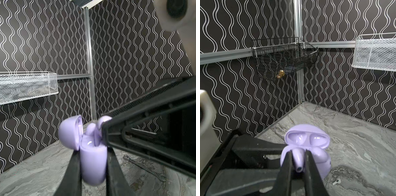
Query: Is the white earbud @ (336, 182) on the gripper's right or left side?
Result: right
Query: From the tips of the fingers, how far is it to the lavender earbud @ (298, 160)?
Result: 10 mm
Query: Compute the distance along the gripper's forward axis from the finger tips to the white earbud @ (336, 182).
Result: 144 mm
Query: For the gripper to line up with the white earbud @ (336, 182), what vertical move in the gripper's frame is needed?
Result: down 326 mm
